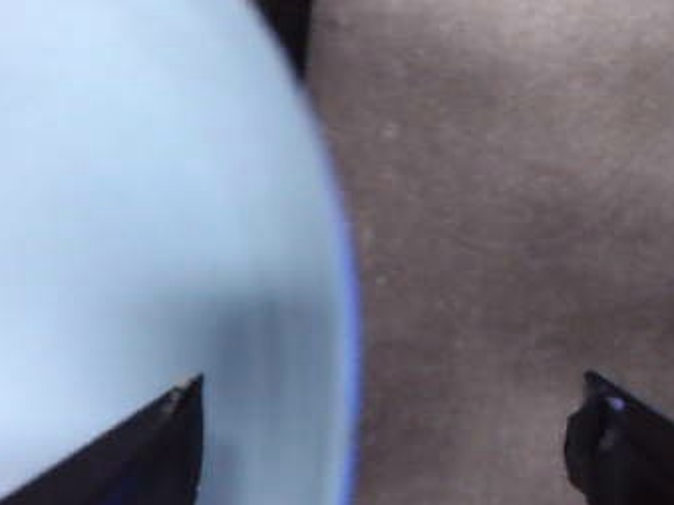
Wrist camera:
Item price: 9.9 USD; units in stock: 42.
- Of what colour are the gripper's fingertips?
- Black or very dark
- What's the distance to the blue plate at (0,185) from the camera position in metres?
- The blue plate at (0,185) appears at a camera distance of 0.184 m.
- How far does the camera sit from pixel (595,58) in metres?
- From where the picture was taken, pixel (595,58) is about 0.291 m away.
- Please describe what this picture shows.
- The picture shows a blurry close-up of a pale, rounded object with a blue edge on the left, a brownish surface on the right, and dark gripper fingertips at the bottom.
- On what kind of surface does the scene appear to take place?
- The scene appears to take place on a brownish-grey surface with a slightly mottled look.
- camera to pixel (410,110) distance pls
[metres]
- Seen from the camera, pixel (410,110) lies at a depth of 0.341 m.
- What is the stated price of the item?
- 9.9 USD
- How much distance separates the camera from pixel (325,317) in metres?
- The z-distance from the camera to pixel (325,317) is 0.139 m.
